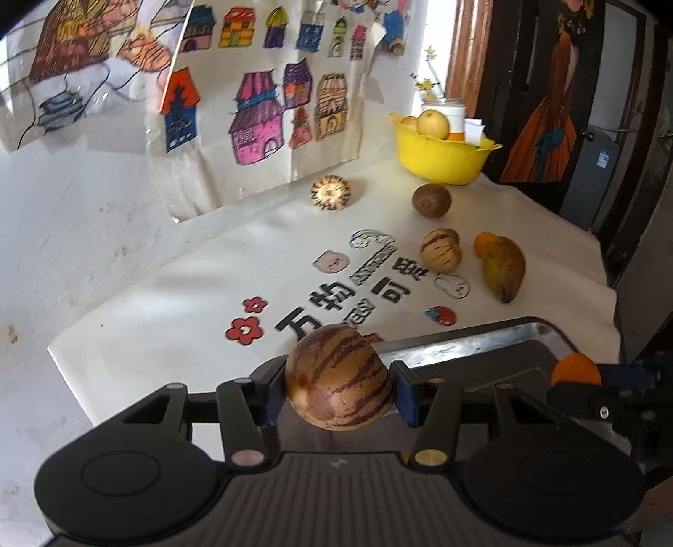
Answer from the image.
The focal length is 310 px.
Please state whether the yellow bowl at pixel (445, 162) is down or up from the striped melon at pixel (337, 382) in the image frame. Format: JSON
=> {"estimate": "up"}
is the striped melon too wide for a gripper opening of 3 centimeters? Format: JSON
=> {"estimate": true}
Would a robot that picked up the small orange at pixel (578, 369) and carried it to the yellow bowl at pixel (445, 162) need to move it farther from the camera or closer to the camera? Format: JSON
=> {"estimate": "farther"}
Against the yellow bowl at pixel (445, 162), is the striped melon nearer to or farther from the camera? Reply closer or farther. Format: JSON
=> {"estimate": "closer"}
